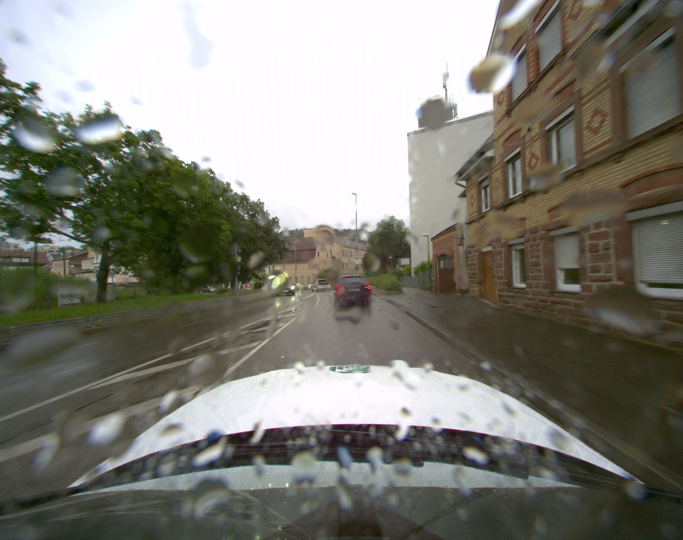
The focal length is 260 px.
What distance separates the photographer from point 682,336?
409cm

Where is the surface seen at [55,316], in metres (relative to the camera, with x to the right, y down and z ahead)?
(-8.16, 1.31, 7.18)

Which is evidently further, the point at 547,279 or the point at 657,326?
the point at 547,279

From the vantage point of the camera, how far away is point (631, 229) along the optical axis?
494cm

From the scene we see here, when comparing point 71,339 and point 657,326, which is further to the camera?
point 71,339

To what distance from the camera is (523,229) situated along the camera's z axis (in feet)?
25.6

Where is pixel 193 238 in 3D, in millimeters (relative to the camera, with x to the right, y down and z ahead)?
(-8180, -1585, 13696)

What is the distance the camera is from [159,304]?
33.9 ft

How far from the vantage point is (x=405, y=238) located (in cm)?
6194

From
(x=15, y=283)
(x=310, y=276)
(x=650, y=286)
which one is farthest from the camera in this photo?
(x=310, y=276)

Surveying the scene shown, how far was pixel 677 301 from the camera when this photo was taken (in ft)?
13.5

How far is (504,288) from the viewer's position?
894 cm

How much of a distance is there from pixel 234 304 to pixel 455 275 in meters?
12.3

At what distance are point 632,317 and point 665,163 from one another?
2.68 m

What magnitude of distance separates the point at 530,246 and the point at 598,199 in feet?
7.41

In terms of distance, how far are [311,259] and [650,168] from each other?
54.1 meters

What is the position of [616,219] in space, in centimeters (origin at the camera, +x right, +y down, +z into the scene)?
(534, -96, 504)

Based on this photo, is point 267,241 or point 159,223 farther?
point 267,241

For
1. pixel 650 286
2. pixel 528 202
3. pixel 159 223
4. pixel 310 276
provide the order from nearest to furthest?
pixel 650 286
pixel 528 202
pixel 159 223
pixel 310 276

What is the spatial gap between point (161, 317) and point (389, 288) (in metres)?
12.8

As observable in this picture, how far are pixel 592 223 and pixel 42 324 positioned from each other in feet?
43.8

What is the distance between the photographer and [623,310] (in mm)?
4997

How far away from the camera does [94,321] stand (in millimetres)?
7603
